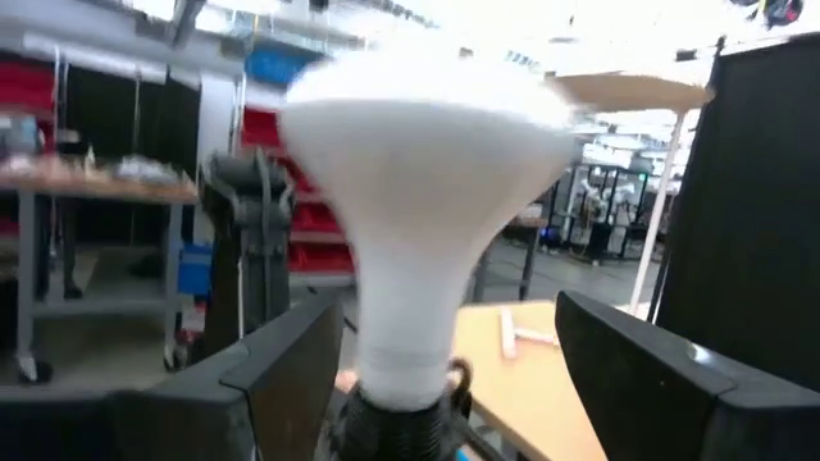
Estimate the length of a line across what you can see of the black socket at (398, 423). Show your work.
Actual span ≈ 3.6 cm
Edges: (344, 423), (451, 423)
Span in pixels = 451 − 344 = 107 px
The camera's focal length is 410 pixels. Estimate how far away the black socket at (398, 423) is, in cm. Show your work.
Depth = focal length × actual span / span in pixels = 410 × 3.6 / 107 = 13.8 cm
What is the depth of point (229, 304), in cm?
35.9
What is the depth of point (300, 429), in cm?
7.5
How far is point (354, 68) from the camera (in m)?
0.10
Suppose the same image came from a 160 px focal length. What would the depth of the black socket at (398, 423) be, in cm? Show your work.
Depth = focal length × actual span / span in pixels = 160 × 3.6 / 107 = 5.4 cm
